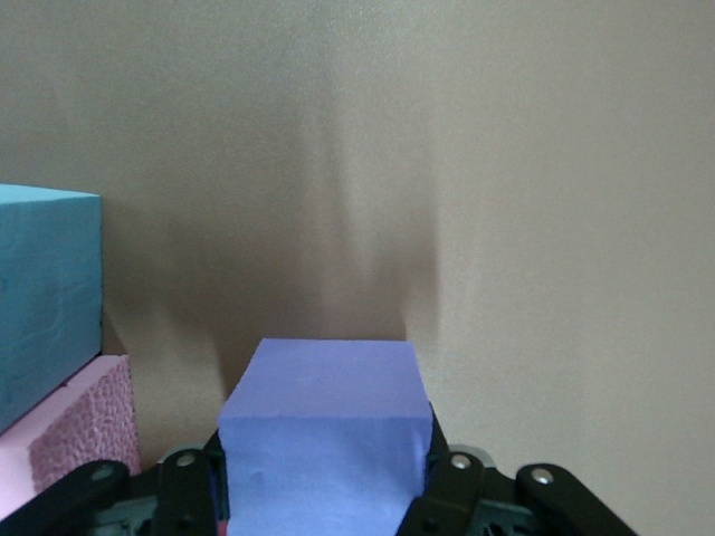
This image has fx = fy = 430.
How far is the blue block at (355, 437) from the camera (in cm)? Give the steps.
Physical size ≈ 5.5 cm
Endpoints: (220, 437), (430, 437)
Size in the image = 430 - 220 = 210 px
Distance = focal length × physical size / size in the image = 430 × 5.5 / 210 = 11.3 cm
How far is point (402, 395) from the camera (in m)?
0.123
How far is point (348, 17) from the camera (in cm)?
14.6
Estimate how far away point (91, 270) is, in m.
0.148
